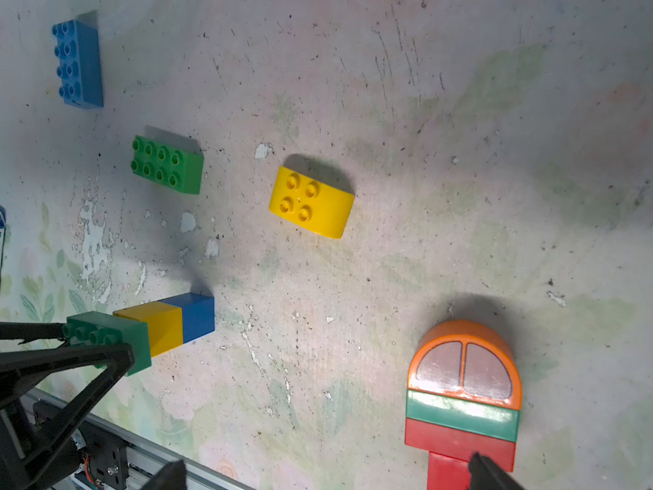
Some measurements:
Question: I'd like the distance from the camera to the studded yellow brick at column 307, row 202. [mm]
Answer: 224 millimetres

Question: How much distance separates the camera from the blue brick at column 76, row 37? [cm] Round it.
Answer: 30 centimetres

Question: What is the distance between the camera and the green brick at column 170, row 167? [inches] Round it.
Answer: 11 inches

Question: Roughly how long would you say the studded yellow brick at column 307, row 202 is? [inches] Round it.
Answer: 2 inches

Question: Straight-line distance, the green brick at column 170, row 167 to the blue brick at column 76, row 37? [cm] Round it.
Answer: 16 centimetres

